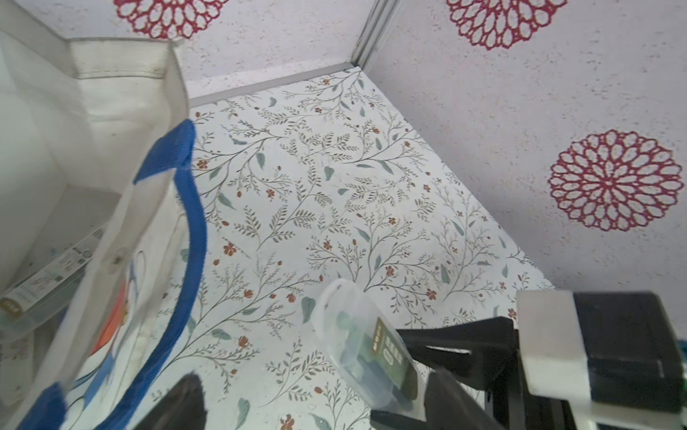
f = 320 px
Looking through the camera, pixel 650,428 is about 12.3 cm away.
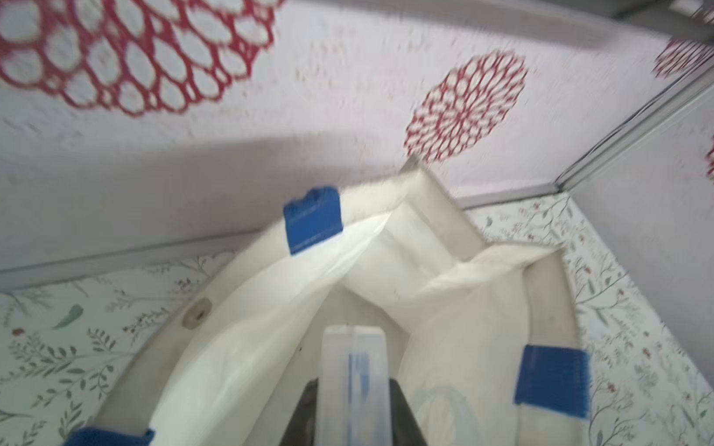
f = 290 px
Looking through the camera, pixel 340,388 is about 7.4 cm away.
